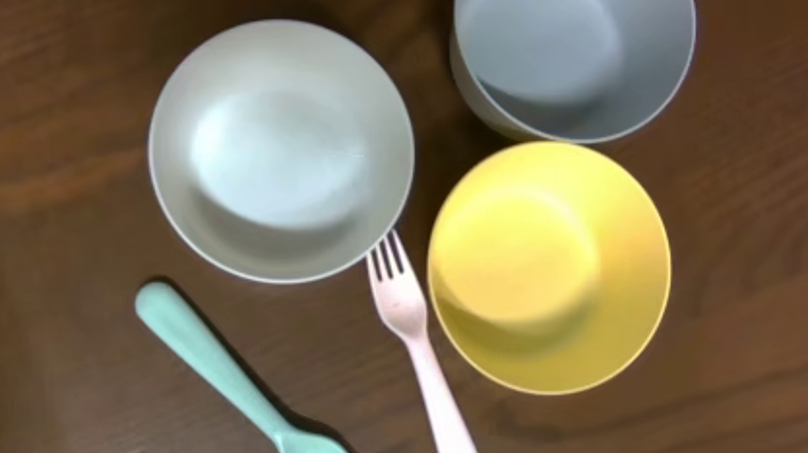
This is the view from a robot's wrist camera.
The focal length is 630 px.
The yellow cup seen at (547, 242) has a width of 11 cm.
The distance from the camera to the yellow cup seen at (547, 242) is 34 cm.
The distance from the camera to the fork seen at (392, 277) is 33 cm.
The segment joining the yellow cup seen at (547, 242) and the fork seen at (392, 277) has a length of 9 cm.
